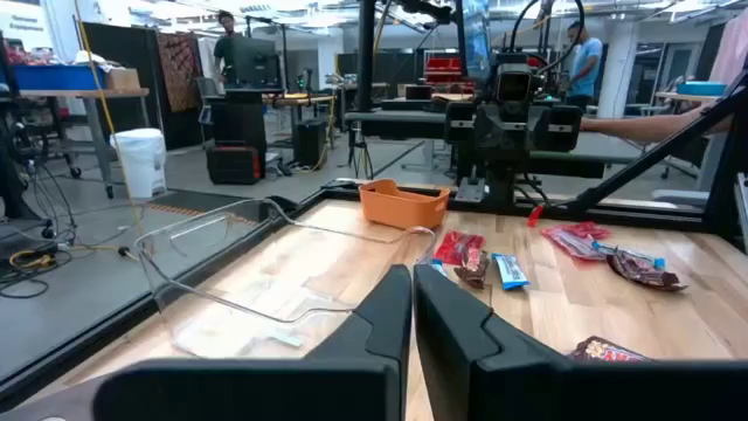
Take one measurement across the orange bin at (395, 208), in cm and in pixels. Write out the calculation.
Actual size ≈ 15.2 cm
Edge pixels: (360, 198), (444, 211)
Size in pixels = √((444 - 360)² + (211 - 198)²) = 85 px
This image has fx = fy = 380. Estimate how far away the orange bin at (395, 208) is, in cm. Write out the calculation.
Distance from the camera = focal length · actual size / size in pixels = 380 · 15.2 / 85 = 68.0 cm
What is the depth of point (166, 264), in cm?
39.1
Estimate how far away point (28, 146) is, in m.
2.896
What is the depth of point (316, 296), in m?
0.459
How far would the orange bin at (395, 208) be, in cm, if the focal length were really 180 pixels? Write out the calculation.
Distance from the camera = focal length · actual size / size in pixels = 180 · 15.2 / 85 = 32.2 cm
